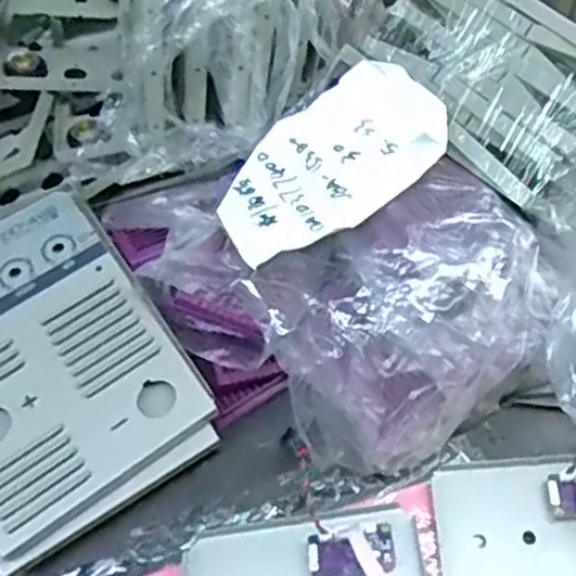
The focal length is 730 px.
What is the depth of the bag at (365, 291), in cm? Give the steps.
Edges: (258, 142), (463, 426)
Actual size ≈ 29.8 cm
Size in pixels = √((463 - 258)² + (426 - 142)²) = 350 px
Depth = focal length × actual size / size in pixels = 730 × 29.8 / 350 = 62.2 cm
